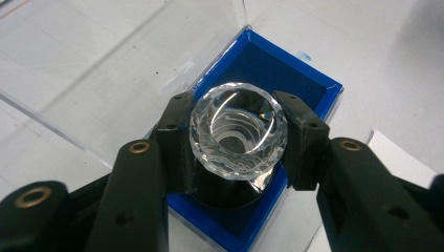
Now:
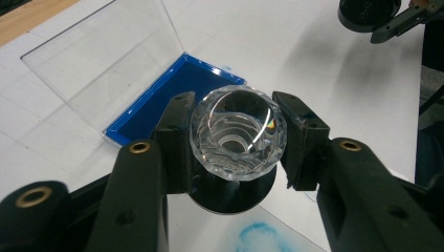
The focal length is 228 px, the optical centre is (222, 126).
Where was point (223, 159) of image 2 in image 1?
moved
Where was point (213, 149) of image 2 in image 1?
moved
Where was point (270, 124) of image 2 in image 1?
moved
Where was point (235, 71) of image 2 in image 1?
[316, 64]
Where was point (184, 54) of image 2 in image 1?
[247, 29]
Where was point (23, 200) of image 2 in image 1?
on the gripper
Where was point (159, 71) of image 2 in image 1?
[204, 52]
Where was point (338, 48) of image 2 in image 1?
out of view
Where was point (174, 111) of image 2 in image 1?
on the gripper
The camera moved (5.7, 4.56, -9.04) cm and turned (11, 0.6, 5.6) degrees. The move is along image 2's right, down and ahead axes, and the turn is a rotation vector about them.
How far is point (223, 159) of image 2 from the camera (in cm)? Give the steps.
Same point in image 1: it moved, so can't triangulate
Depth ≈ 9.3 cm
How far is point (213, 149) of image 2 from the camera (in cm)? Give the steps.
Same point in image 1: it moved, so can't triangulate
Depth ≈ 9.5 cm
